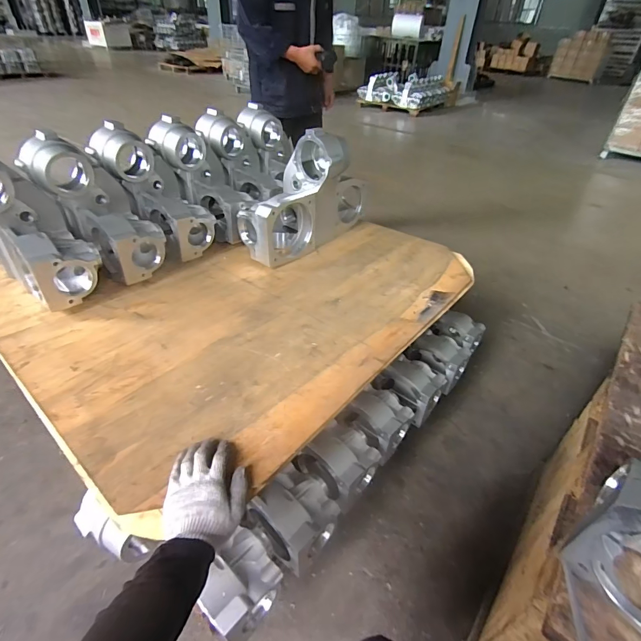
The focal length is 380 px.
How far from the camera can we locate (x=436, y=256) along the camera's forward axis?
1.14 metres

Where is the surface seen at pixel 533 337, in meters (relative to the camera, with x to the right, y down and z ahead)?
(0.918, 0.073, 1.630)

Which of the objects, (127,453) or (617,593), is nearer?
(617,593)

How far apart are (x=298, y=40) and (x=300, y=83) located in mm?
155

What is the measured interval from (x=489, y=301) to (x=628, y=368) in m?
0.96

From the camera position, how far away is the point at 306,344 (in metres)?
0.83

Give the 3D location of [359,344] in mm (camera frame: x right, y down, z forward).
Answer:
(84, 52, 820)

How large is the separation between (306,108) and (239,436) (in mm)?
1648

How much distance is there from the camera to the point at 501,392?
141.3 centimetres

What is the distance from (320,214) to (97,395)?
742 mm

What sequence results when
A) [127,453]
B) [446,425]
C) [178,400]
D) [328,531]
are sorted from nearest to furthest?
[127,453] → [178,400] → [328,531] → [446,425]

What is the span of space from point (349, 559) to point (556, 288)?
1.72 metres

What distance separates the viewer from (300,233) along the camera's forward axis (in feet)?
3.73

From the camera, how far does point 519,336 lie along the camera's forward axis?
1.62m

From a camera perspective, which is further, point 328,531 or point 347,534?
point 347,534

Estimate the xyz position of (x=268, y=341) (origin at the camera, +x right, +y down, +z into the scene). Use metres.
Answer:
(-0.116, 0.046, 0.837)

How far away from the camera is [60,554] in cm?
90.3

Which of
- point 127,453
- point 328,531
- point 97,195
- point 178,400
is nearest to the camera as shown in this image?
point 127,453

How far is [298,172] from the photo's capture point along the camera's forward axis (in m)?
1.07

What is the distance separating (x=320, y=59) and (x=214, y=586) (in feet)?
5.98

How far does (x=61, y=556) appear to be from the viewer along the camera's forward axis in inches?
35.44

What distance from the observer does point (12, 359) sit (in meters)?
0.76
